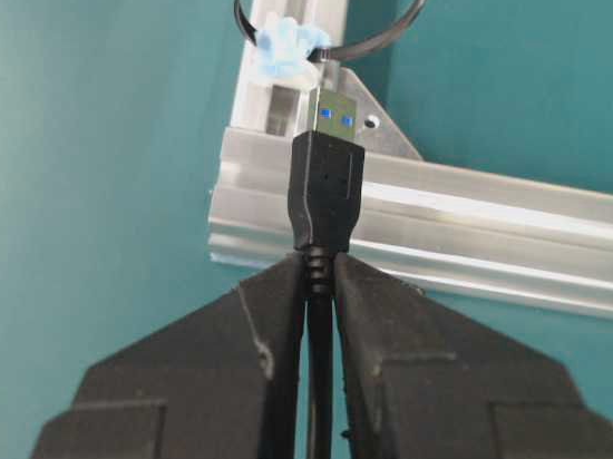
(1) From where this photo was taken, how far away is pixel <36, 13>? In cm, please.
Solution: ~24.7 centimetres.
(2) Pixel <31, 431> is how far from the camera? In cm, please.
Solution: ~19.9 centimetres.
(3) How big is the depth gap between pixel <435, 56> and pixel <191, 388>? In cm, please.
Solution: ~18.6 centimetres.
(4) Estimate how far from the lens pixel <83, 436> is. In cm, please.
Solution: ~6.9 centimetres.
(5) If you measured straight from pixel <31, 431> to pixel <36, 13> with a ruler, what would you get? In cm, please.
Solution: ~13.8 centimetres.
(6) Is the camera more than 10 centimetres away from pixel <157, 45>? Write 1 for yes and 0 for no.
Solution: 1
